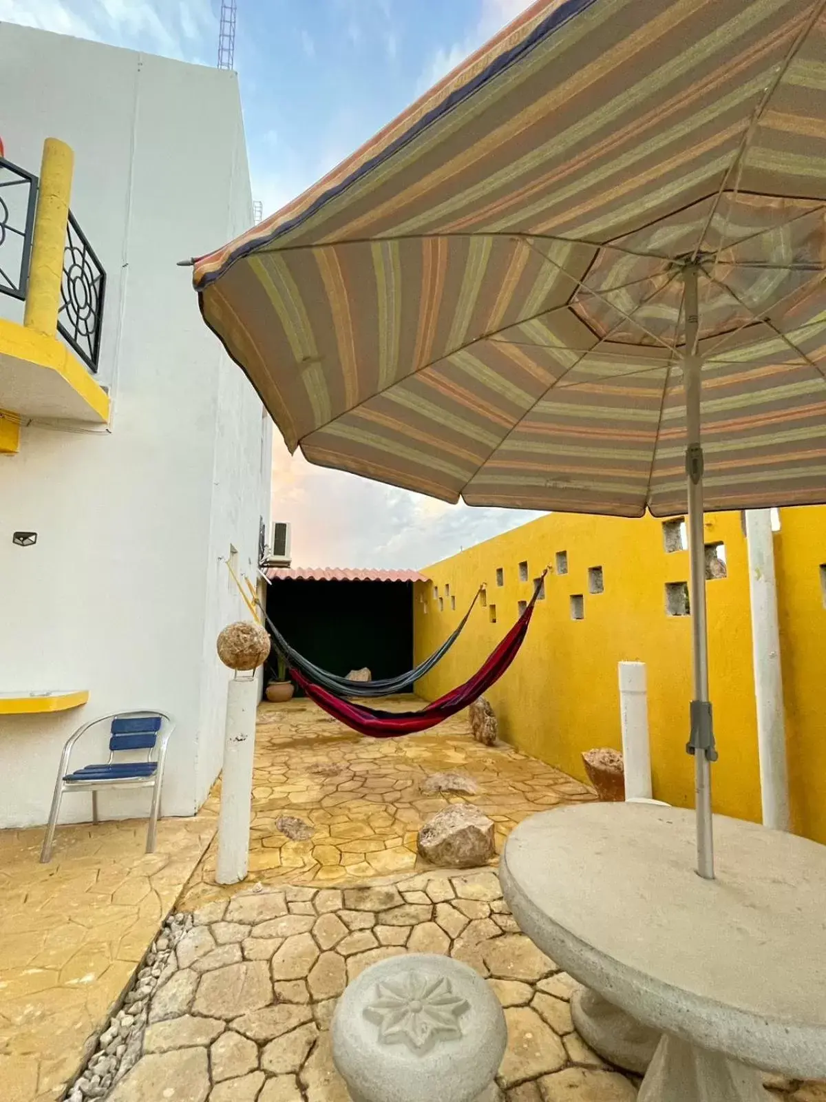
Estimate the camera's range to the umbrella metal pole. A rough figure will do.
about 5 ft
Estimate how far from the lens the white concrete post @ [768, 670] is. A rough figure will do.
about 8 ft
Measured side to side, is the white concrete post @ [768, 670] larger than 0.2 ft?
yes
